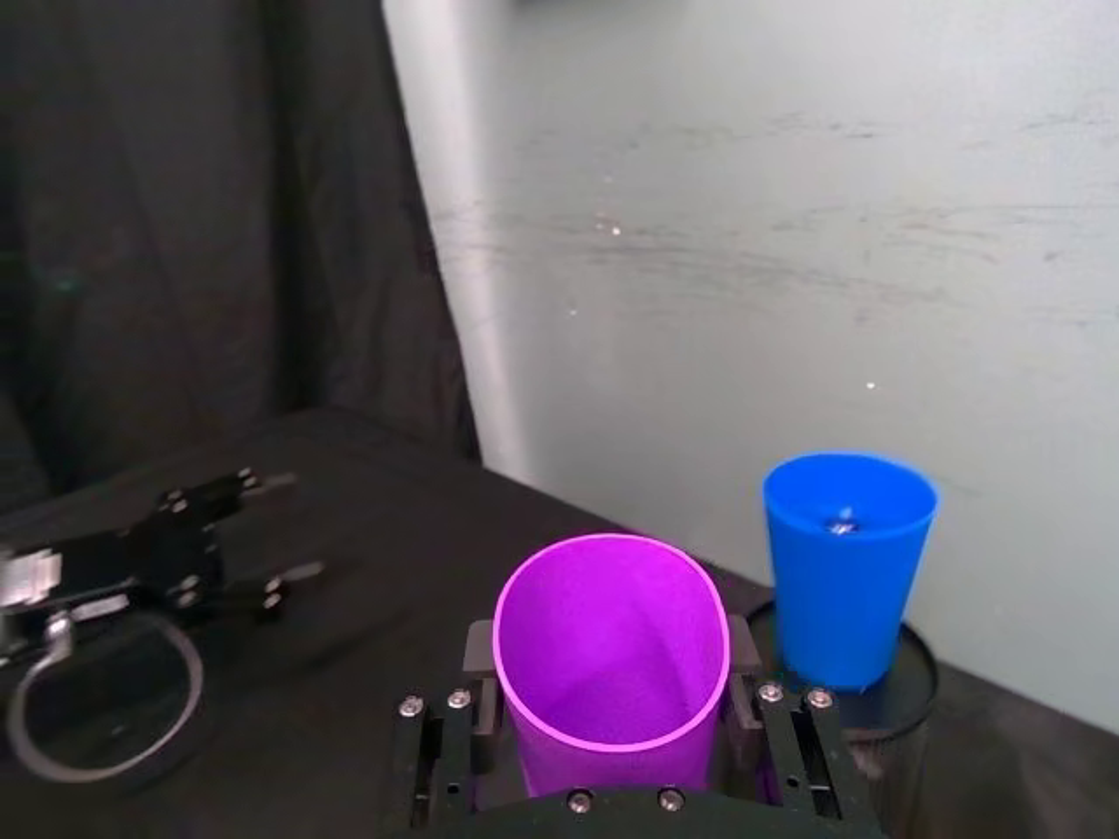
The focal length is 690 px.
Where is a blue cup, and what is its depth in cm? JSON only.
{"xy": [845, 565], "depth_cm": 23.6}
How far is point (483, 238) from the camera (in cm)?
101.7
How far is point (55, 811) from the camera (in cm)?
37.1
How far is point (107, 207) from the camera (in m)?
0.727
